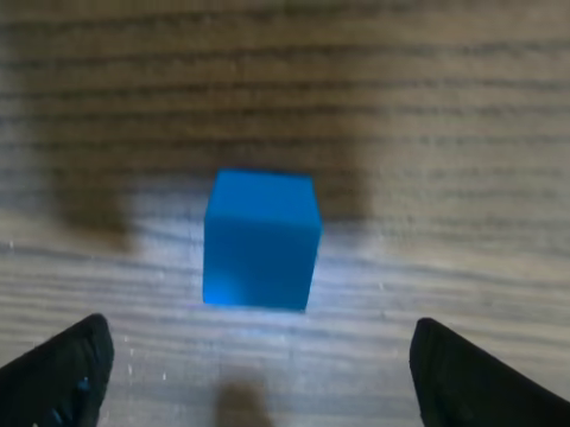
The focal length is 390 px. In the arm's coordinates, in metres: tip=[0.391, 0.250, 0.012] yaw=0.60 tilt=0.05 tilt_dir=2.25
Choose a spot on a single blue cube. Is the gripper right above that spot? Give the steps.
Single blue cube: pixel (263, 255)
Where the gripper would land: (263, 274)
Error right in the image ≈ 0.000 m
Error up in the image ≈ 0.023 m
Image right, in the arm's axes = (cos(yaw), sin(yaw)) = (cos(0.60), sin(0.60)) = (0.825, 0.565)
Image up, in the arm's axes = (-sin(yaw), cos(yaw)) = (-0.565, 0.825)
Move = error right × image right + error up × image up = 0.000 × (0.825, 0.565) + 0.023 × (-0.565, 0.825) = (-0.013, 0.019) m
Target = tip + move = (0.391, 0.250) + (-0.013, 0.019) = (0.378, 0.269) m
Distance to move = √((-0.013)² + 0.019²) = 0.023 m
Lined up (within 0.02 m)? 0.023 ≥ 0.02, so no
